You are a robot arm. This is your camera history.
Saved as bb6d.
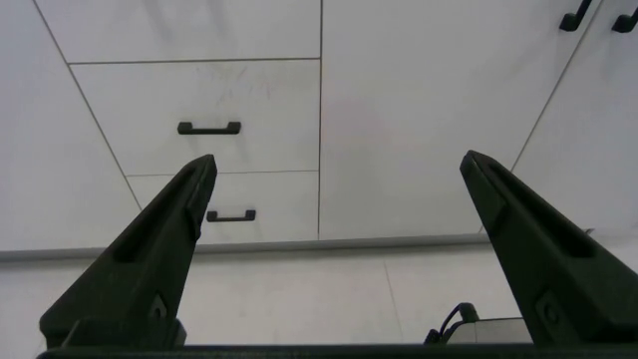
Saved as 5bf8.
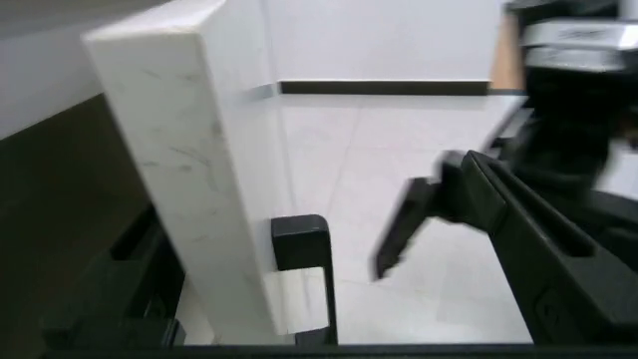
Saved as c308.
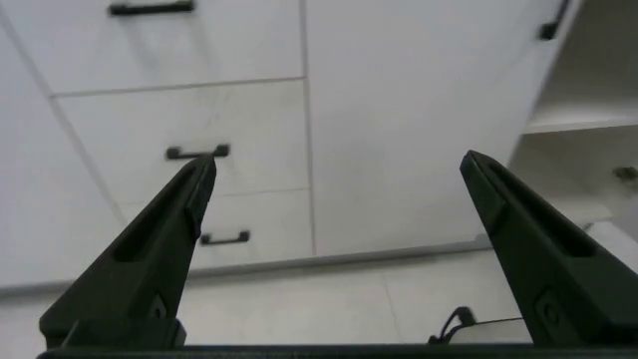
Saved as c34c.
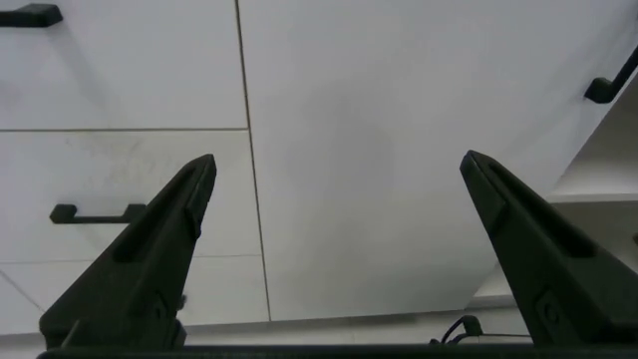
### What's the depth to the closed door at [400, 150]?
36.5 cm

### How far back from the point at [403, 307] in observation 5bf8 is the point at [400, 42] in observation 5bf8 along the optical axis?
89.2 cm

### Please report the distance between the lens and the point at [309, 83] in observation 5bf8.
170.1 cm

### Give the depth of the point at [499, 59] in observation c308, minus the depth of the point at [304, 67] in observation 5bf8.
-118.0 cm

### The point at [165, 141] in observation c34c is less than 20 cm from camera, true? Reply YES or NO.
NO

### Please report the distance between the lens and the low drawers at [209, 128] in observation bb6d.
52.8 cm

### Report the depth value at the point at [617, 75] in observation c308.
75.5 cm

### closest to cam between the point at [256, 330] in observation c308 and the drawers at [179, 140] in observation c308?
the drawers at [179, 140] in observation c308

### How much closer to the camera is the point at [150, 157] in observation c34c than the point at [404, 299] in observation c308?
43.1 cm

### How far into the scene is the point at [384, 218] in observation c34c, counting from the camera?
44.0 cm

